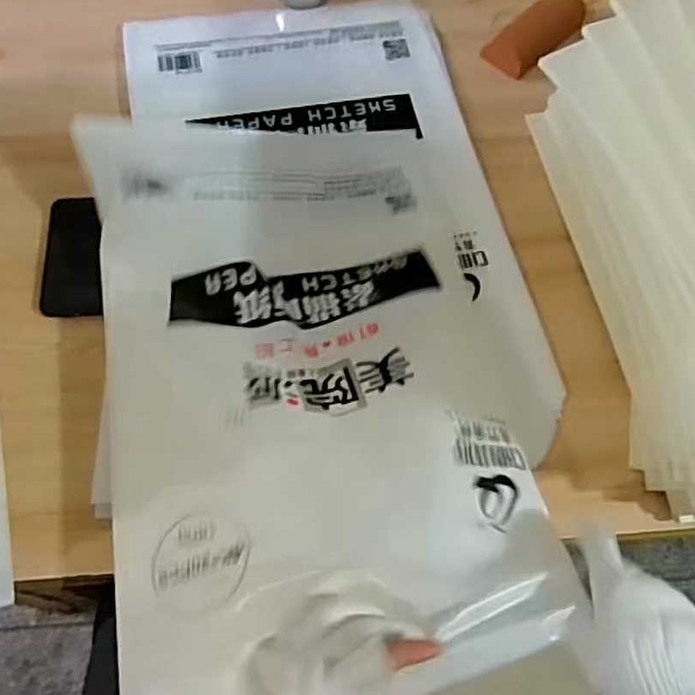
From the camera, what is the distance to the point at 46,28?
911 millimetres

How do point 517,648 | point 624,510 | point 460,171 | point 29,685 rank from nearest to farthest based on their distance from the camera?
point 517,648 → point 624,510 → point 460,171 → point 29,685

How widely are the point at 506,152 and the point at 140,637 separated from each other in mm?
677

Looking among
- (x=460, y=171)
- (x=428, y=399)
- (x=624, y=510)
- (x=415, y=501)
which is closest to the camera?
(x=415, y=501)

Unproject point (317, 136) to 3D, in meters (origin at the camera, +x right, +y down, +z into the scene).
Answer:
(-0.037, -0.254, 0.812)

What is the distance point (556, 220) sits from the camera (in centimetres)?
78.9

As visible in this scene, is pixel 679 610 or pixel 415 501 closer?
pixel 679 610

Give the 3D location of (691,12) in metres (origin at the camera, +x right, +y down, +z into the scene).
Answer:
(0.309, -0.300, 0.616)

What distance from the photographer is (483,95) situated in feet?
2.85

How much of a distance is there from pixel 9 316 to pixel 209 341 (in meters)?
0.23

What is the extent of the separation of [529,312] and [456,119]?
277 mm

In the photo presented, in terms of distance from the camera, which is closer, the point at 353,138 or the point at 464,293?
the point at 464,293

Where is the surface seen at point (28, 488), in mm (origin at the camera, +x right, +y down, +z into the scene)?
(-293, 130, 592)

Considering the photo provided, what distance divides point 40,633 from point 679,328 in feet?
4.07

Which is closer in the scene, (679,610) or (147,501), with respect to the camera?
(679,610)

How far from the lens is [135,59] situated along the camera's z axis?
84.2 centimetres

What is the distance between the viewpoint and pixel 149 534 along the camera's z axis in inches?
20.76

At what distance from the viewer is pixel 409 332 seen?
61.9 cm

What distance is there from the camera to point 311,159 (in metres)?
0.79

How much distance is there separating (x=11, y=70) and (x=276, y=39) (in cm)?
35.2

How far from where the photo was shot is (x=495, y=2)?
3.047 feet

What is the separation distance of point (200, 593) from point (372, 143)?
559 mm

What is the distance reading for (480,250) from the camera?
29.47 inches
